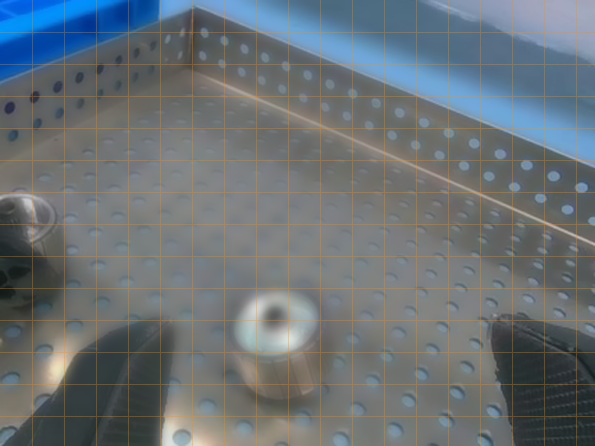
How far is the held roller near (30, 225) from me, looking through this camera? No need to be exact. Around 0.22 m.
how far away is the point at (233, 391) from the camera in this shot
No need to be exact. Around 0.21 m.
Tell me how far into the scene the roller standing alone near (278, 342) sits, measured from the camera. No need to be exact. Around 0.20 m.
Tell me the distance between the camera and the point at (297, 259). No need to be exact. Around 0.28 m.
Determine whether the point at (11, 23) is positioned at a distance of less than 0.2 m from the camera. Nope.
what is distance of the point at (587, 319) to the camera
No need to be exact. Around 0.29 m.
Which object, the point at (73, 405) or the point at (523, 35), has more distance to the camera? The point at (523, 35).
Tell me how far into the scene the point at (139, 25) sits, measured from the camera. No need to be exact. Around 0.36 m.
